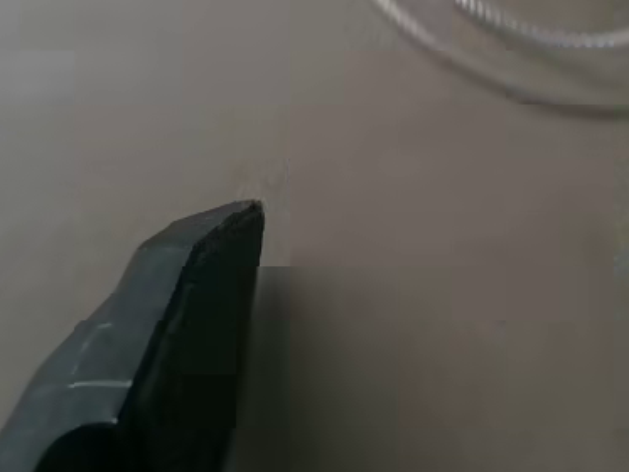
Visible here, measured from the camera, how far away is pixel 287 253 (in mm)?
114

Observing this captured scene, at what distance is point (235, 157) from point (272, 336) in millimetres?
37

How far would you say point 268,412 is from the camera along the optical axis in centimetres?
9.8

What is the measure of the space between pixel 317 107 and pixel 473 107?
33mm

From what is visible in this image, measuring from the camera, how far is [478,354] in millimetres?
104

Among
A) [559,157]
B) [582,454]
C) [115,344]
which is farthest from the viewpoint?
[559,157]

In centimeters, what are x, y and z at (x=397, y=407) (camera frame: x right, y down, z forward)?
(1.2, 2.5, 10.0)

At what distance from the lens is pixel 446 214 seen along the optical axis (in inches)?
4.74

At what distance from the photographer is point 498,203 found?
123 millimetres

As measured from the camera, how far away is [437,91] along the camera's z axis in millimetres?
140

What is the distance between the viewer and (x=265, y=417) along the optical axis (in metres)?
0.098

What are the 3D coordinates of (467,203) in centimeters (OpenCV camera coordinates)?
(2.8, -0.6, 12.2)

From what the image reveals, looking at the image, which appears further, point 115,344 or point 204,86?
point 204,86

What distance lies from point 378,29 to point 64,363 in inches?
4.29

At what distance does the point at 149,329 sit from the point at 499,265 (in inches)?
2.61

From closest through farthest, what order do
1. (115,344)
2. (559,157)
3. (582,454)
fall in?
1. (115,344)
2. (582,454)
3. (559,157)

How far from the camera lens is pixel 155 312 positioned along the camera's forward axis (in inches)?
2.73

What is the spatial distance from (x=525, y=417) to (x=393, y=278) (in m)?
0.030

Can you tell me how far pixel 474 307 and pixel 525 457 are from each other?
2.5 cm

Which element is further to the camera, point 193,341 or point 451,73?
point 451,73

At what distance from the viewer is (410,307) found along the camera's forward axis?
0.109 m

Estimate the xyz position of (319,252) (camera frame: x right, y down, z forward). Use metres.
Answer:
(0.001, 0.003, 0.115)

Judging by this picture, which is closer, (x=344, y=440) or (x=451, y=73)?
(x=344, y=440)
